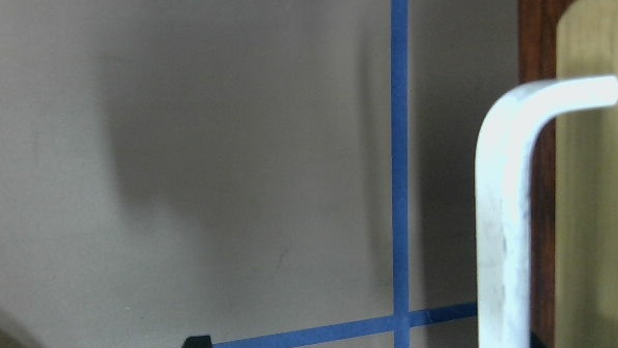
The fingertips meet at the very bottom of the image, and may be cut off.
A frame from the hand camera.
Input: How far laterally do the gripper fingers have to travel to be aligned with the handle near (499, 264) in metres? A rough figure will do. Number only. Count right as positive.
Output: +0.04
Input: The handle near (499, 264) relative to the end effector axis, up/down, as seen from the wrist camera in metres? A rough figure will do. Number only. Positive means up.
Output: +0.03
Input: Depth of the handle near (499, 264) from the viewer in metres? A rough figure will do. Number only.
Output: 0.13
